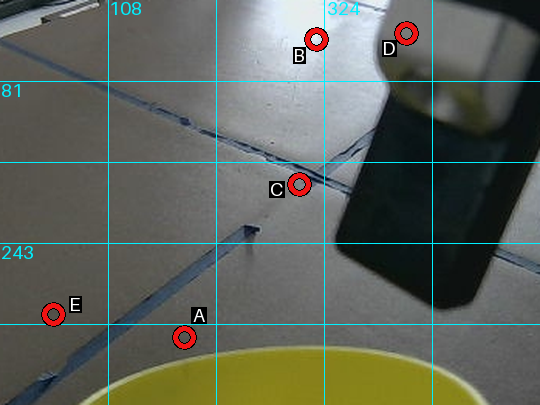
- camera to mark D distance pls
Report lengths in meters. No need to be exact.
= 0.09
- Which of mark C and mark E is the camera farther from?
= mark C
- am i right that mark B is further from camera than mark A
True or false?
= true
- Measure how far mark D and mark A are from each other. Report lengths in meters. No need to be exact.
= 0.33
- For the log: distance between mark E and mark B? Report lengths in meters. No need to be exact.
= 0.51
